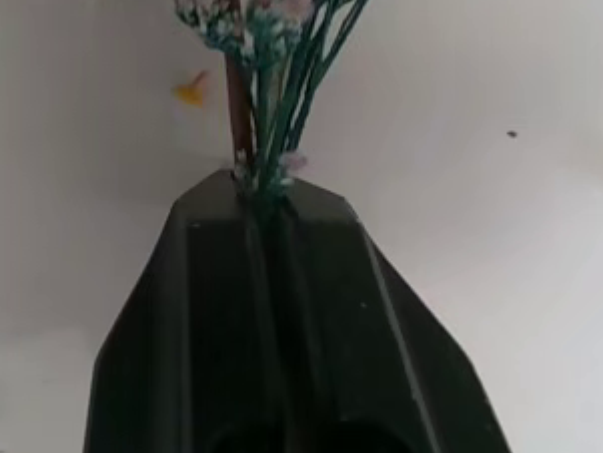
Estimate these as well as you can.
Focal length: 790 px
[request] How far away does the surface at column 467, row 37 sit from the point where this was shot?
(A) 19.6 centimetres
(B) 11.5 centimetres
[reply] (B) 11.5 centimetres
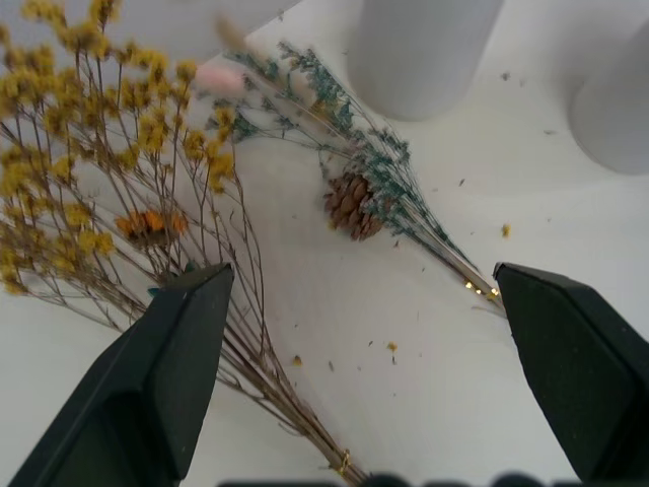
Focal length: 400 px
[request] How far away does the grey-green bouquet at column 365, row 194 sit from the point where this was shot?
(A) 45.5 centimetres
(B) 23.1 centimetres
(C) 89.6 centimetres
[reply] (B) 23.1 centimetres
